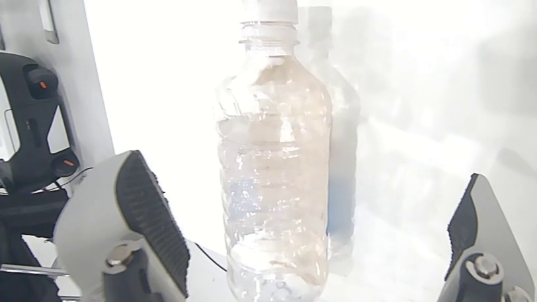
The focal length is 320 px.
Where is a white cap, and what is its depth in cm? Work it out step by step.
Location: (264, 8)
Edge pixels: (244, 9), (297, 10)
Span in pixels = √((297 - 244)² + (10 - 9)²) = 53 px
Actual span ≈ 2.5 cm
Distance = focal length × actual span / span in pixels = 320 × 2.5 / 53 = 15.1 cm
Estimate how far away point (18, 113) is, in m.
1.362
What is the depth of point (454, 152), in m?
0.165
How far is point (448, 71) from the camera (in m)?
0.154
